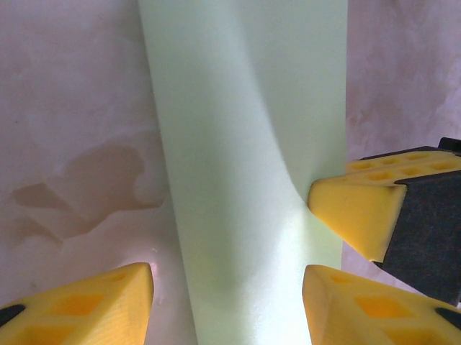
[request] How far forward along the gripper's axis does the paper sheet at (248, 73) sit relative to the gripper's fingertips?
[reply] Around 0.052 m forward.
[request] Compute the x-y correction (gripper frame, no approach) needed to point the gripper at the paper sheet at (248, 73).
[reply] You'd move 0.008 m right and 0.059 m up.
